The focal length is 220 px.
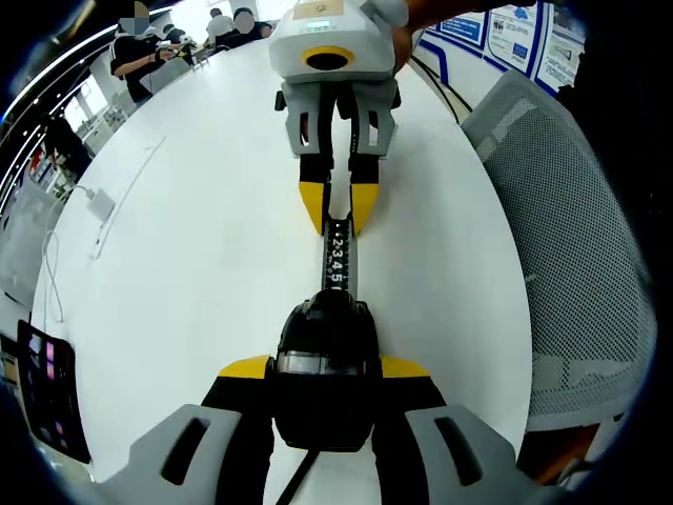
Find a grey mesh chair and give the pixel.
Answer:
[572,230]

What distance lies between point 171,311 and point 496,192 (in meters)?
0.44

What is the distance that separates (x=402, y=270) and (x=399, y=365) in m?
0.11

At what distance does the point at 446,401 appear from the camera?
14.2cm

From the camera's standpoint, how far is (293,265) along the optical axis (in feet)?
0.65

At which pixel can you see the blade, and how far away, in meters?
(337, 256), 0.191 meters

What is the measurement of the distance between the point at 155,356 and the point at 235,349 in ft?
0.34

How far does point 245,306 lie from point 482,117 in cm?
41.6

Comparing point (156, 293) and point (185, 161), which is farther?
point (185, 161)

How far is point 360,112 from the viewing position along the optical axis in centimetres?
14.2

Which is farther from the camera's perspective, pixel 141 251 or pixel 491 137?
pixel 491 137

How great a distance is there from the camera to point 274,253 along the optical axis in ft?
0.67

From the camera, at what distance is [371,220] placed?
8.39 inches

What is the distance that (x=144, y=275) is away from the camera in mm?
197

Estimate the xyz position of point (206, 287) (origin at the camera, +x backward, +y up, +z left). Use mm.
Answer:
(-191, -30, 121)

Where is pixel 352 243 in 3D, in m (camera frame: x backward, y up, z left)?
(-0.197, 0.011, -0.019)

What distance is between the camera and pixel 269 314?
0.591 feet

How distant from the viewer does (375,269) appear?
0.19 m

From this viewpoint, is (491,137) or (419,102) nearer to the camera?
(491,137)
